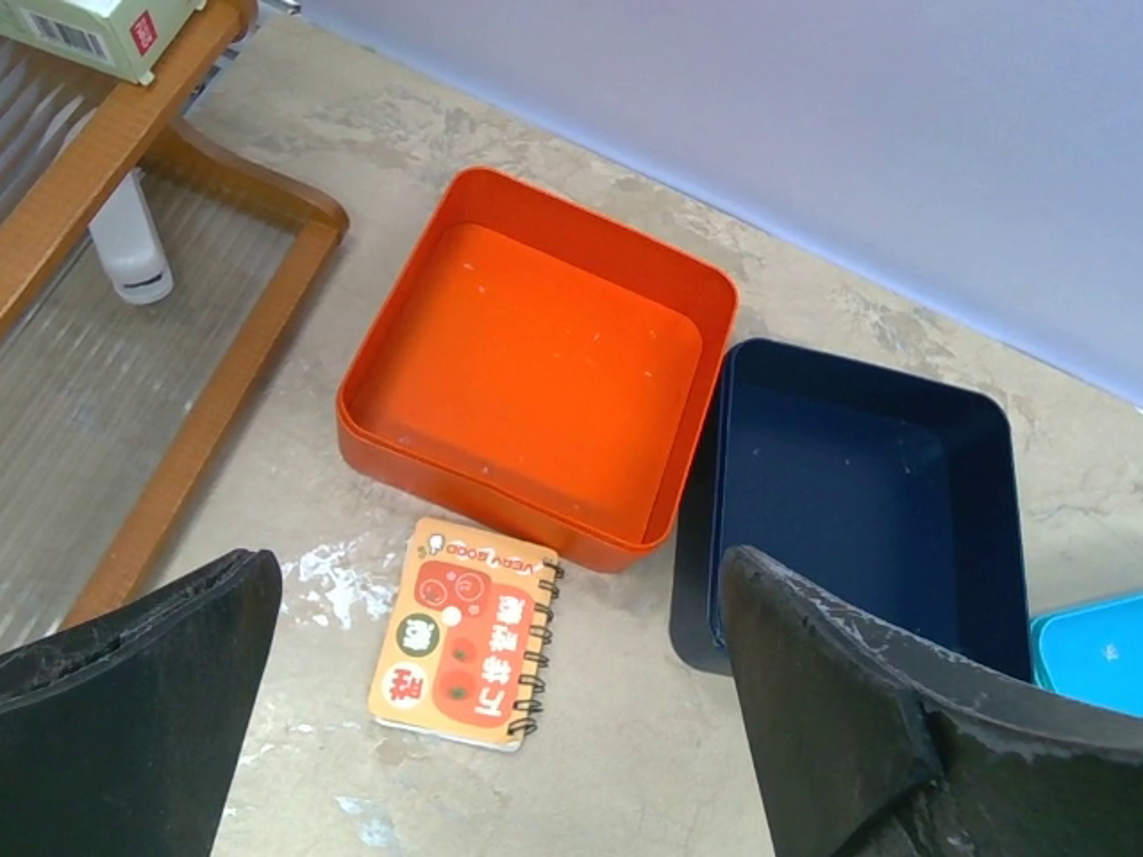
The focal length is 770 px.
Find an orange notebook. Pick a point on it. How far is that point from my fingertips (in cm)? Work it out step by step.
Where the fingertips would meet: at (496, 565), depth ≈ 14.8 cm
Orange notebook: at (459, 686), depth ≈ 38.9 cm
Ahead = object depth - fingertip depth = 38.9 - 14.8 = 24.1 cm
Right of the fingertips ≈ -3.1 cm
Down from the fingertips ≈ 10.2 cm
Straight-line distance = sqrt(ahead^2 + right^2 + down^2) = sqrt(24.1^2 + (-3.1)^2 + 10.2^2) = 26.4 cm
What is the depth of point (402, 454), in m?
0.383
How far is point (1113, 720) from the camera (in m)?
0.072
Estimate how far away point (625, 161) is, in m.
0.548
